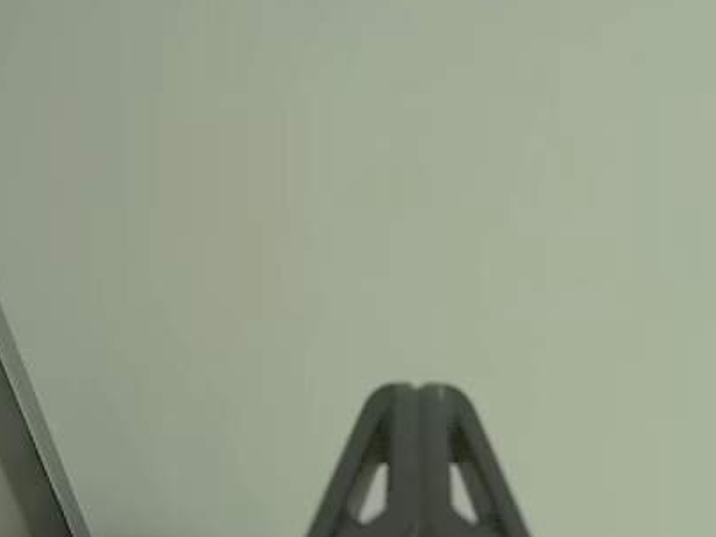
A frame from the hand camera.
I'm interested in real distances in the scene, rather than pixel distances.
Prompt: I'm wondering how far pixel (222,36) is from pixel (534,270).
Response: 12 inches

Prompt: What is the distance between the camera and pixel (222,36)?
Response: 26 inches

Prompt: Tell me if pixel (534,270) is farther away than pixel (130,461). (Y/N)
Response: N

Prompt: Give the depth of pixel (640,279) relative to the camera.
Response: 28 inches

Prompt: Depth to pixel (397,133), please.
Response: 26 inches

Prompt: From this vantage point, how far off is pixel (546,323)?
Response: 29 inches

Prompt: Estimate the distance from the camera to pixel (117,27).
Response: 26 inches

